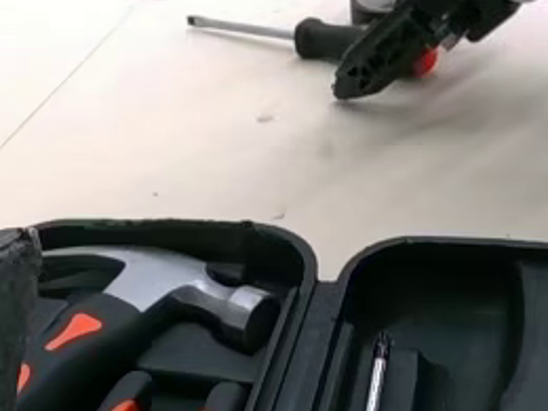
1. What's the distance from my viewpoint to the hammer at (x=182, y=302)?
Roughly 31.4 cm from the viewpoint.
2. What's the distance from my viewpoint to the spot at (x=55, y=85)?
Roughly 55.7 cm from the viewpoint.
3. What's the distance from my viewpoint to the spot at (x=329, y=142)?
Roughly 44.4 cm from the viewpoint.
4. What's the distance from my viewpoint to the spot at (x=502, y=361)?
Roughly 28.8 cm from the viewpoint.
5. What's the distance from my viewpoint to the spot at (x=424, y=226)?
Roughly 37.6 cm from the viewpoint.
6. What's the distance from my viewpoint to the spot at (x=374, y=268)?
Roughly 31.4 cm from the viewpoint.
